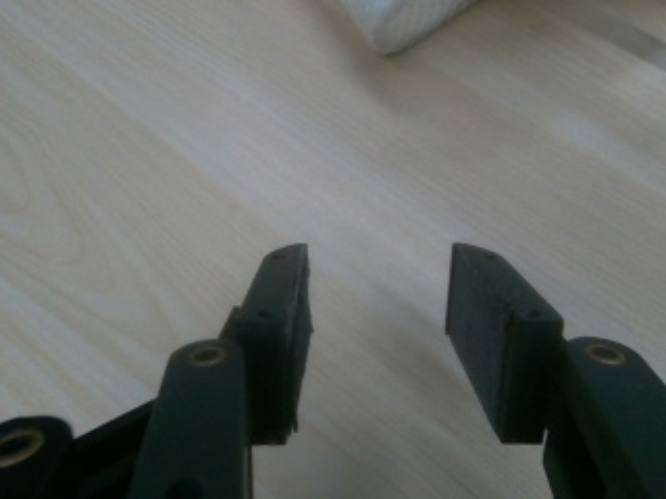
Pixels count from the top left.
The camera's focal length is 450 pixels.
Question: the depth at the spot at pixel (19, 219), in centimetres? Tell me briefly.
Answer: Estimated at 18.1 cm.

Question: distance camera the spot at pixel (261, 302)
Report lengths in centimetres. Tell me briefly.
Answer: The camera is 8.1 cm from the spot at pixel (261, 302).

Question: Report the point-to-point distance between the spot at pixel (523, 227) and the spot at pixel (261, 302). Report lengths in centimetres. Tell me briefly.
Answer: approx 11.8 cm

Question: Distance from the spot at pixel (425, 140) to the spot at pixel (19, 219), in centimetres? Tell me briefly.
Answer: Roughly 16.5 cm.

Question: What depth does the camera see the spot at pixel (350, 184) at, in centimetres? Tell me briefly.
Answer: Maybe 17.5 cm.

